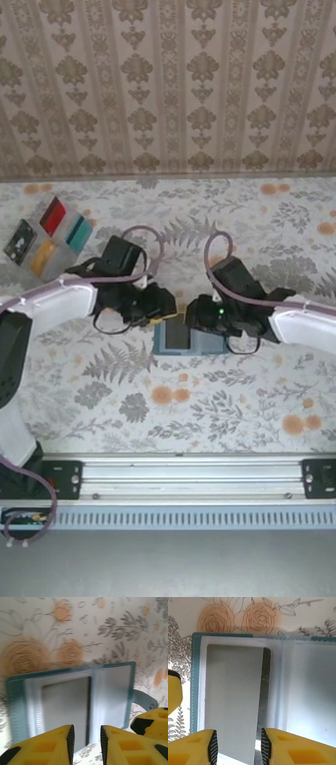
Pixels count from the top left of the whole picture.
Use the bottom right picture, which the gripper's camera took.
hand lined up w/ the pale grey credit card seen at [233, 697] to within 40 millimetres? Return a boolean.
true
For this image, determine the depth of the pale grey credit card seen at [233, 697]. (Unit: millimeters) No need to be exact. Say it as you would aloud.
one hundred fifty-five millimetres
